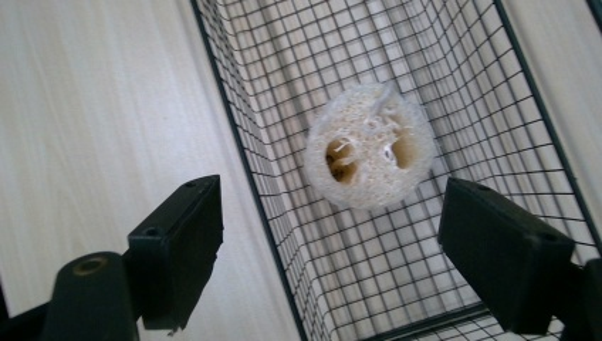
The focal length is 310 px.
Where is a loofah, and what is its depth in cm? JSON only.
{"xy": [371, 145], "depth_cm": 14.9}
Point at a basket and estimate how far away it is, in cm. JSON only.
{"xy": [376, 287], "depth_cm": 22.3}
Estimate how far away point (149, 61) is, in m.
0.250
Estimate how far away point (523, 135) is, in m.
0.220
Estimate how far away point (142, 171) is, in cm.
24.5
